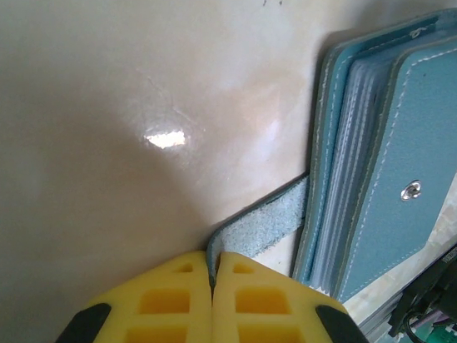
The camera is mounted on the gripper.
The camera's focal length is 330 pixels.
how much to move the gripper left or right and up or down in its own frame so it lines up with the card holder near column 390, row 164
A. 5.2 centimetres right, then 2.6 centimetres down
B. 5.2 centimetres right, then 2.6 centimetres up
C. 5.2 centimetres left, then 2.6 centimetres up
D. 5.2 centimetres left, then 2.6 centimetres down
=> B.
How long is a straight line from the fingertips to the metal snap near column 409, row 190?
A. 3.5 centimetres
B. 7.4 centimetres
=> B.
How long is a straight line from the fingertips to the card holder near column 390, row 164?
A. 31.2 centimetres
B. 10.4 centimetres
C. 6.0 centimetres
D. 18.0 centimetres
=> C.
